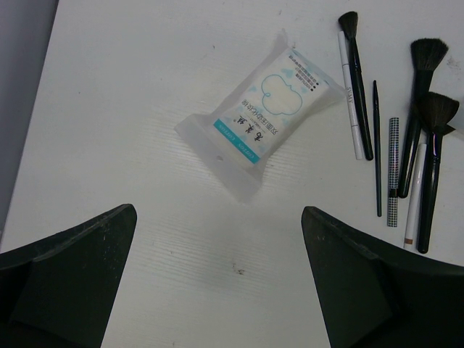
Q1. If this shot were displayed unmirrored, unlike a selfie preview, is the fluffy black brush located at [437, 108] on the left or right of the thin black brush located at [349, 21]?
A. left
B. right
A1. B

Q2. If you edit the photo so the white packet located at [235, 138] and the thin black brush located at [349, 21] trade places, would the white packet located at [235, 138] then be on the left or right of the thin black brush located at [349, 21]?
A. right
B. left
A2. A

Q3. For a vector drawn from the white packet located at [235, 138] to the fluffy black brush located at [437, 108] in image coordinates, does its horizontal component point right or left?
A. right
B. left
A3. A

